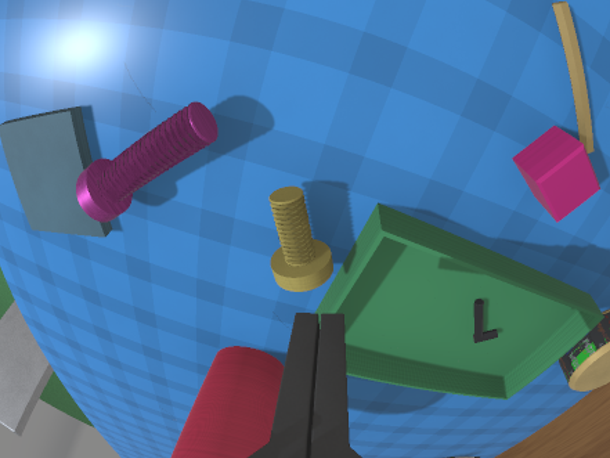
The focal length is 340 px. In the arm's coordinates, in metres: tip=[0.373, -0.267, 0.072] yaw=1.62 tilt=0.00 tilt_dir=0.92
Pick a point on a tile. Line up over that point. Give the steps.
Tile: at (50, 170)
Spot straight below the gripper: (329, 231)
Gap right in the image ≈ -0.164 m
Gap up in the image ≈ 0.048 m
Image right, in the arm's axes = (cos(yaw), sin(yaw)) = (cos(1.62), sin(1.62)) = (-0.049, 0.999)
Image up, in the arm's axes = (-sin(yaw), cos(yaw)) = (-0.999, -0.049)
Move = gap right * image right + gap up * image up = -0.164 * (-0.049, 0.999) + 0.048 * (-0.999, -0.049) = (-0.040, -0.166) m
Goal = tip + move = (0.373, -0.267) + (-0.040, -0.166) = (0.333, -0.433) m
Length of the move = sqrt((-0.040)^2 + (-0.166)^2) = 0.171 m
Lined up already (within 0.02 m)? 0.171 >= 0.02, so no
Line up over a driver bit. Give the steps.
Driver bit: at (574, 72)
Spot straight below the gripper: (329, 231)
Gap right in the image ≈ 0.113 m
Gap up in the image ≈ 0.092 m
Image right, in the arm's axes = (cos(yaw), sin(yaw)) = (cos(1.62), sin(1.62)) = (-0.049, 0.999)
Image up, in the arm's axes = (-sin(yaw), cos(yaw)) = (-0.999, -0.049)
Move = gap right * image right + gap up * image up = 0.113 * (-0.049, 0.999) + 0.092 * (-0.999, -0.049) = (-0.097, 0.108) m
Goal = tip + move = (0.373, -0.267) + (-0.097, 0.108) = (0.276, -0.159) m
Length of the move = sqrt((-0.097)^2 + 0.108^2) = 0.145 m
Lined up already (within 0.02 m)? 0.145 >= 0.02, so no
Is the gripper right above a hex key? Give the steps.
Hex key: at (477, 324)
Spot straight below the gripper: (329, 231)
Gap right in the image ≈ 0.095 m
Gap up in the image ≈ -0.068 m
Image right, in the arm's axes = (cos(yaw), sin(yaw)) = (cos(1.62), sin(1.62)) = (-0.049, 0.999)
Image up, in the arm's axes = (-sin(yaw), cos(yaw)) = (-0.999, -0.049)
Move = gap right * image right + gap up * image up = 0.095 * (-0.049, 0.999) + (-0.068) * (-0.999, -0.049) = (0.063, 0.098) m
Goal = tip + move = (0.373, -0.267) + (0.063, 0.098) = (0.436, -0.169) m
Length of the move = sqrt(0.063^2 + 0.098^2) = 0.117 m
Lined up (within 0.02 m)? 0.117 >= 0.02, so no
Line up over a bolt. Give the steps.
Bolt: at (298, 244)
Spot straight below the gripper: (329, 231)
Gap right in the image ≈ -0.013 m
Gap up in the image ≈ 0.008 m (as if seen from straight overhead; perspective puts the point's pixel below the landing spot)
Image right, in the arm's axes = (cos(yaw), sin(yaw)) = (cos(1.62), sin(1.62)) = (-0.049, 0.999)
Image up, in the arm's axes = (-sin(yaw), cos(yaw)) = (-0.999, -0.049)
Move = gap right * image right + gap up * image up = -0.013 * (-0.049, 0.999) + 0.008 * (-0.999, -0.049) = (-0.007, -0.013) m
Goal = tip + move = (0.373, -0.267) + (-0.007, -0.013) = (0.366, -0.280) m
Length of the move = sqrt((-0.007)^2 + (-0.013)^2) = 0.015 m
Lined up already (within 0.02 m)? 0.015 < 0.02, so yes
